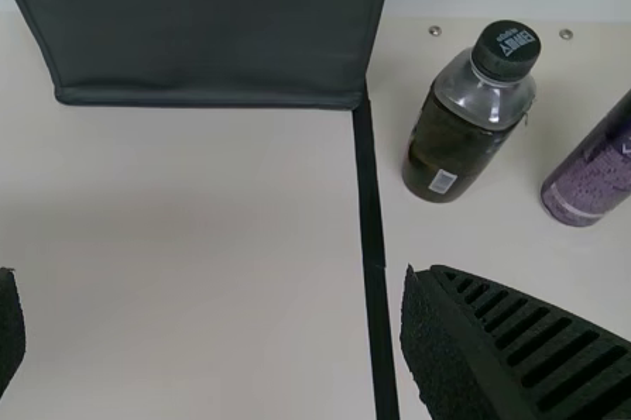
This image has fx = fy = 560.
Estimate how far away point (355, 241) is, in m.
0.483
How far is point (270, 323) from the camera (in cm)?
45.0
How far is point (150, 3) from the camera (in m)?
0.439
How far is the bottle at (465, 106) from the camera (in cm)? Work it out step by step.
Real span ≈ 6.7 cm
Endpoints: (434, 82), (507, 137)
Span in pixels = √((507 − 434)² + (137 − 82)²) = 91 px
Depth = focal length × real span / span in pixels = 560 × 6.7 / 91 = 41.2 cm
